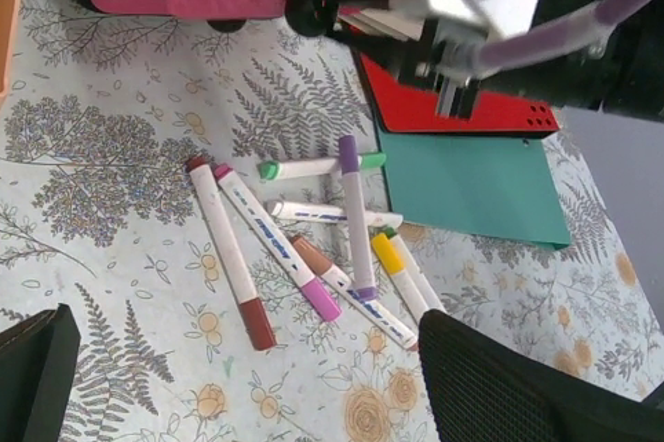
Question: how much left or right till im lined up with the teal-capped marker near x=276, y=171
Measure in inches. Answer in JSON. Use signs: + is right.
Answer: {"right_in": 0.7}

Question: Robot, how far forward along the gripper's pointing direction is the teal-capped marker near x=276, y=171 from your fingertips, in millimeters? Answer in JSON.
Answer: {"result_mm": 208}

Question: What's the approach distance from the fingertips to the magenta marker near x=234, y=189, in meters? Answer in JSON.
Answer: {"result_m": 0.181}

